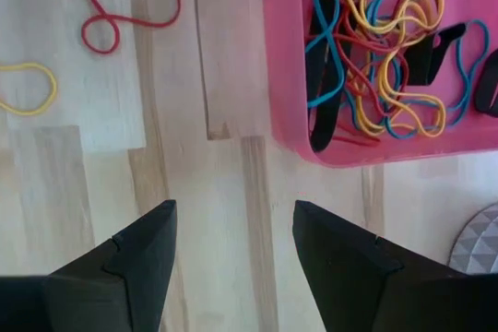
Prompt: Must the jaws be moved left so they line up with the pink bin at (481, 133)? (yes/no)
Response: No

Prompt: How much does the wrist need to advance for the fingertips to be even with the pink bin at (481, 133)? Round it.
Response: 16 centimetres

